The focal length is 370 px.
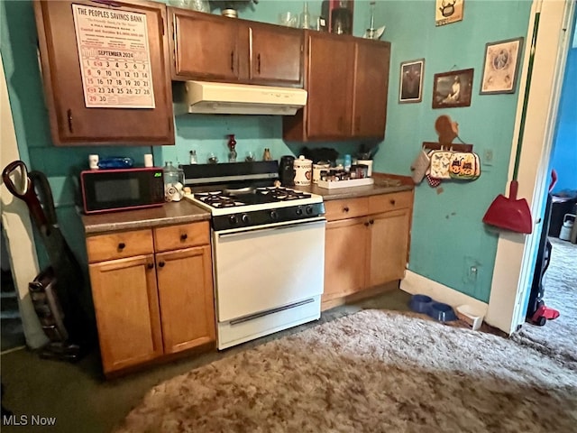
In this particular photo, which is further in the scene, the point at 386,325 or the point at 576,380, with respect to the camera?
the point at 386,325

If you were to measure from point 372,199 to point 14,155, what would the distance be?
237 cm

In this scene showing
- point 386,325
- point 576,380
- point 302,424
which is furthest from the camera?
point 386,325

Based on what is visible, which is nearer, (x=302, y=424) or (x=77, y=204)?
(x=302, y=424)

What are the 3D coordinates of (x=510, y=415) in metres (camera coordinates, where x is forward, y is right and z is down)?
(1.88, 1.13, 1.01)

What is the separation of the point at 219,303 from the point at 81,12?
1.75 m

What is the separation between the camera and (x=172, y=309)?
7.04 feet

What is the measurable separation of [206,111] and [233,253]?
3.27 ft

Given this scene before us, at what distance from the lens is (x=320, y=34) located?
2729 millimetres

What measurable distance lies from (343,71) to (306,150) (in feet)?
2.26

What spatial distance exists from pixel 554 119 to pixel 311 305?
76.8 inches

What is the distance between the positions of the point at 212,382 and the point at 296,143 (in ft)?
6.37

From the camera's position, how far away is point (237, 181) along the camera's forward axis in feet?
9.30

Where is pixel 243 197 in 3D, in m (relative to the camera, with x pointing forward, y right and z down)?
(2.53, -0.30, -0.13)

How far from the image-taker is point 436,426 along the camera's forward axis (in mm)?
1807

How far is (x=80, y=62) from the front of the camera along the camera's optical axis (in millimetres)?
1951

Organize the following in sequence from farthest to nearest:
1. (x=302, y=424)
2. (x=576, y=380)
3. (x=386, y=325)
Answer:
(x=386, y=325) → (x=576, y=380) → (x=302, y=424)

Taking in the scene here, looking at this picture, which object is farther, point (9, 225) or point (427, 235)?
point (427, 235)

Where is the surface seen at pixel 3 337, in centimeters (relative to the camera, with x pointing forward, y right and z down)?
(245, -189, 80)

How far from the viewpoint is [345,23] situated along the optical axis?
9.73 feet

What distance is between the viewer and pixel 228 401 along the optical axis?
77.2 inches

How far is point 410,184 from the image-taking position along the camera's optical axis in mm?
3121

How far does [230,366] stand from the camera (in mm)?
2238
